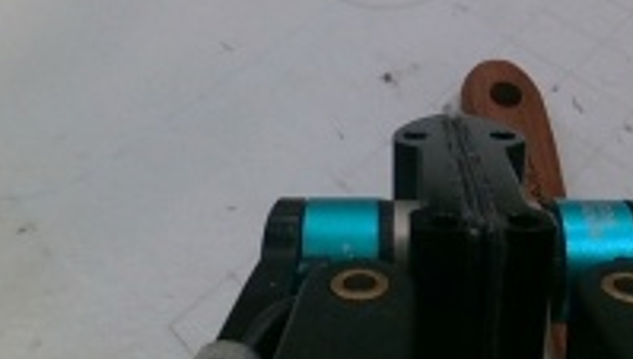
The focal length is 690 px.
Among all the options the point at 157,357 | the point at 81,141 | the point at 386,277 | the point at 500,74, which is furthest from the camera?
the point at 81,141

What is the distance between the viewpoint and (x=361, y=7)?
0.796 ft

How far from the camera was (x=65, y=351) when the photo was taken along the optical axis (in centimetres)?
18.0

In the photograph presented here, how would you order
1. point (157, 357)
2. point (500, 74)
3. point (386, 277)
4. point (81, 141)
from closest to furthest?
point (386, 277)
point (157, 357)
point (500, 74)
point (81, 141)

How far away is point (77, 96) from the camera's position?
0.762 ft

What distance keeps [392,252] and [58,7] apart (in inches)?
8.75

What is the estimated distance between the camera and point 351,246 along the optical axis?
0.256 ft

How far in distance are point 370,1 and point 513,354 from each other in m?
0.19

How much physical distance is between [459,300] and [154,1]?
0.21 meters

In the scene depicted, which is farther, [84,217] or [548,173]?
[84,217]

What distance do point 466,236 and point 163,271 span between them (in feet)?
0.43

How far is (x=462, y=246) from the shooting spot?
72 mm

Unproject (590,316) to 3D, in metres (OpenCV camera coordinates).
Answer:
(0.025, 0.013, 0.063)

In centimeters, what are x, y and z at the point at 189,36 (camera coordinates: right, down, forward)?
(-4.4, -5.0, 24.4)

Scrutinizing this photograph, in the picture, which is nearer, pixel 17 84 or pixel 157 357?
pixel 157 357

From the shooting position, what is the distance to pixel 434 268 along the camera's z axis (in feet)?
0.24

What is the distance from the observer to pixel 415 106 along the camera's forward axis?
21.4 centimetres

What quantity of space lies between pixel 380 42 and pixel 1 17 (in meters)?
0.14

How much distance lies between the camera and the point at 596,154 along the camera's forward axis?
194 mm

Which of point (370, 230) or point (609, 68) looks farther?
point (609, 68)

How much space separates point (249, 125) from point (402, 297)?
15.6cm

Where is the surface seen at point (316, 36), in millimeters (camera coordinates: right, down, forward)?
(1, -49, 236)

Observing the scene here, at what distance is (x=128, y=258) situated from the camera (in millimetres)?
193
